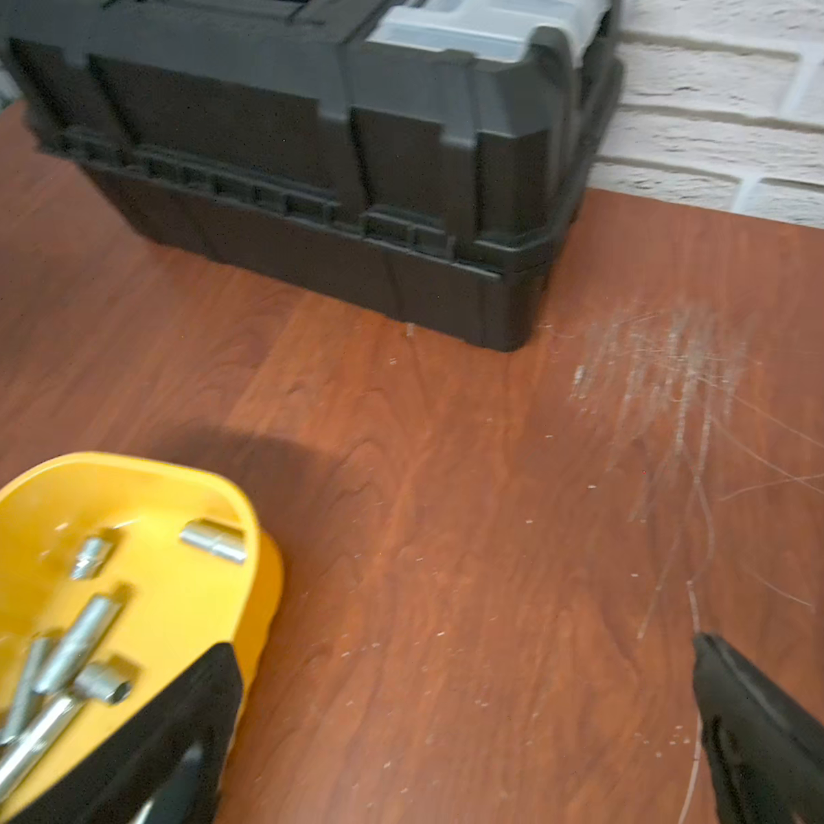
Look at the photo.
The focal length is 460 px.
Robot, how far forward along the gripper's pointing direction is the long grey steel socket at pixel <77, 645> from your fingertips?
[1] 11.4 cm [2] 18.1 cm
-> 1
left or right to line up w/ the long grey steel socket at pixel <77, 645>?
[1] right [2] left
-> 2
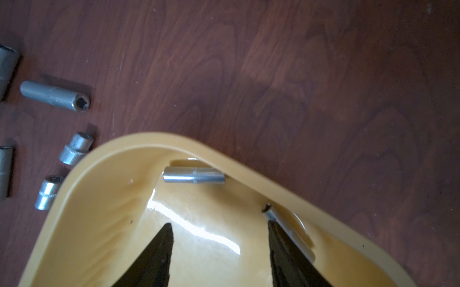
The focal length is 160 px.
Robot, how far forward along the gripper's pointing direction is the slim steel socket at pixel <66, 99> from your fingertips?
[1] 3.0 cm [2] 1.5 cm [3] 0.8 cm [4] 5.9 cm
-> 4
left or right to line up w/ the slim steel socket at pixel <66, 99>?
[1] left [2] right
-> 1
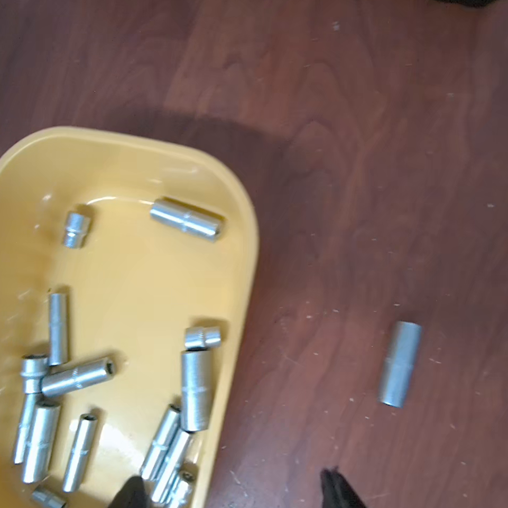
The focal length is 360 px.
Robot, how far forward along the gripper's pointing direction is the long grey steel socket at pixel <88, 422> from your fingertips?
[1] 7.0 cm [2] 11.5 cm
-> 2
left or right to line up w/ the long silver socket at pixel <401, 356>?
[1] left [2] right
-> 2
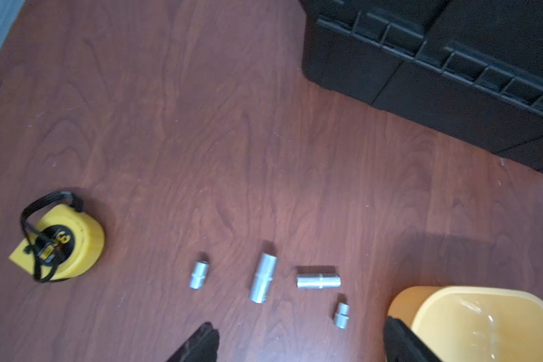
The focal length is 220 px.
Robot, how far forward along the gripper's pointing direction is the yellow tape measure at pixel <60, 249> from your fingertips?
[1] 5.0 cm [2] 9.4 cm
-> 2
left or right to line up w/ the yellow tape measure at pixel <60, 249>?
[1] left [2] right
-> 1
